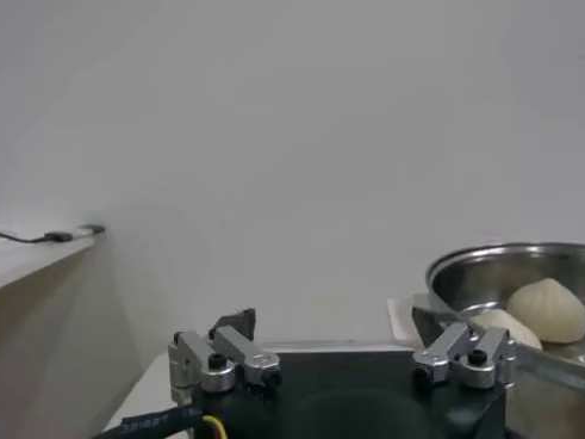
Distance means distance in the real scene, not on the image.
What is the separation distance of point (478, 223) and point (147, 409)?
57.0 centimetres

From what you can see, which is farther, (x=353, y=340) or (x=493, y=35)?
(x=353, y=340)

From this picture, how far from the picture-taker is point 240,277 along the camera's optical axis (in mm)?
672

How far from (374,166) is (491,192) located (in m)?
0.20

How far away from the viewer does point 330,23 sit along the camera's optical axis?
58.1cm

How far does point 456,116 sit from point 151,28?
48.2 cm

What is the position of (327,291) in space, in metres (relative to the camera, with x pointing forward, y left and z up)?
(0.669, -0.060, -0.123)

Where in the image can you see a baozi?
(546, 310)

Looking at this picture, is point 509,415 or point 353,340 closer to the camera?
point 509,415

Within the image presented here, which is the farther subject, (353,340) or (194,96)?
(353,340)

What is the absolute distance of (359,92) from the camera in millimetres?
596

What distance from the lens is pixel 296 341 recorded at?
0.69 m

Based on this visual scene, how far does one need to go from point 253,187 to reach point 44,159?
13.37 inches

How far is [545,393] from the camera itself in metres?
0.23

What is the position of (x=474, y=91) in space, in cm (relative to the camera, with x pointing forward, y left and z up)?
(58.5, -28.0, 19.6)

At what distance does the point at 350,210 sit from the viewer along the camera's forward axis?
0.64m

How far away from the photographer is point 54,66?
0.62 m

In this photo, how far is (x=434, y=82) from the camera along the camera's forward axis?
58.6cm
